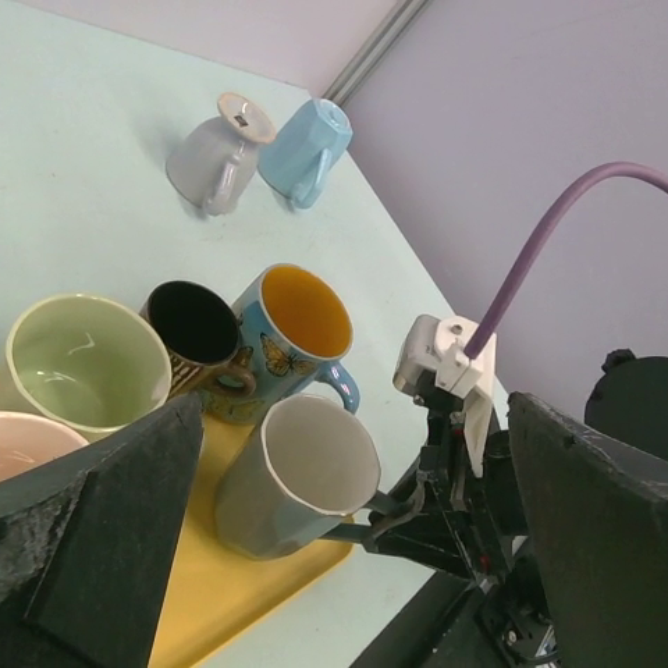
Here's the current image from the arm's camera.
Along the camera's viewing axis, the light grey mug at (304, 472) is 36.5 cm out.
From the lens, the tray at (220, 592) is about 36.4 cm away.
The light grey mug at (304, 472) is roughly 11.3 cm across.
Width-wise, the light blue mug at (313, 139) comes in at 7.7 cm.
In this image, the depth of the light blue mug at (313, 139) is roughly 64.0 cm.
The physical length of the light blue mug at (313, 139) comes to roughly 12.5 cm.
